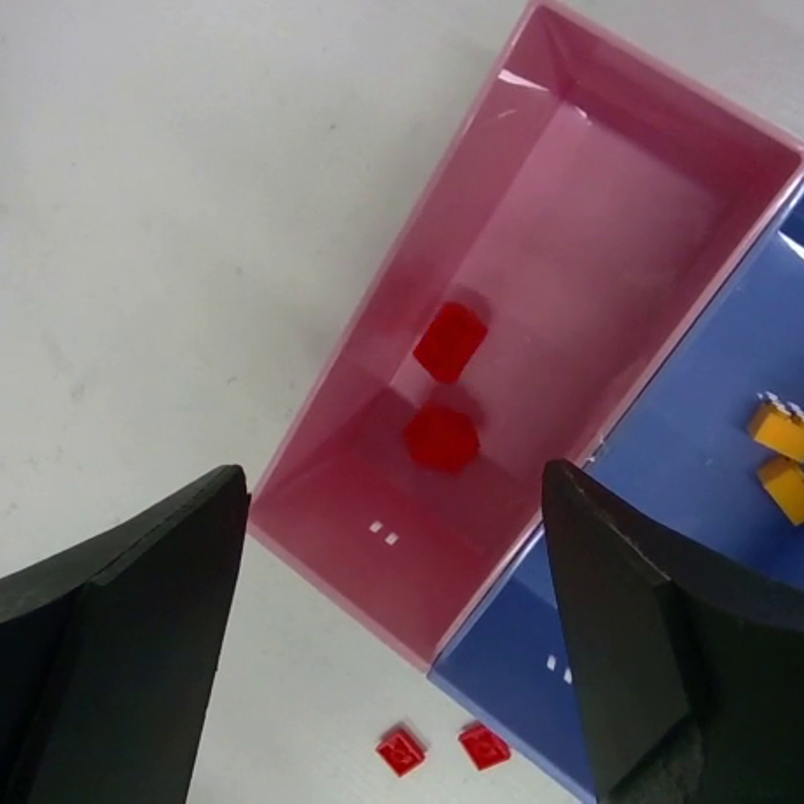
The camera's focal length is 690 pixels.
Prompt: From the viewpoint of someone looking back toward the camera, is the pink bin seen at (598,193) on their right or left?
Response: Left

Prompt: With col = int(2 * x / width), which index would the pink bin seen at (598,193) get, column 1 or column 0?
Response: Column 1

